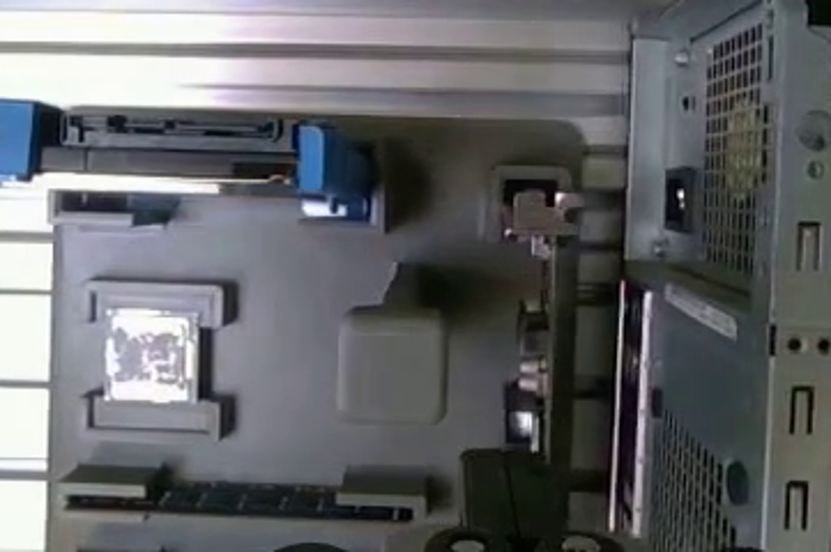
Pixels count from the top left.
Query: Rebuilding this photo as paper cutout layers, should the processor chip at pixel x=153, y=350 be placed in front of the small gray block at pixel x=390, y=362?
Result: No.
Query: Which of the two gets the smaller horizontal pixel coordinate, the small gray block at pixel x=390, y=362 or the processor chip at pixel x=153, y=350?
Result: The processor chip.
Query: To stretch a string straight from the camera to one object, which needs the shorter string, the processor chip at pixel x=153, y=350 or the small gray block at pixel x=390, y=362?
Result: The small gray block.
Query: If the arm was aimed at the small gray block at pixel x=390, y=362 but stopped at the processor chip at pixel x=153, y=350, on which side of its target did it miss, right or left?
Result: Left.
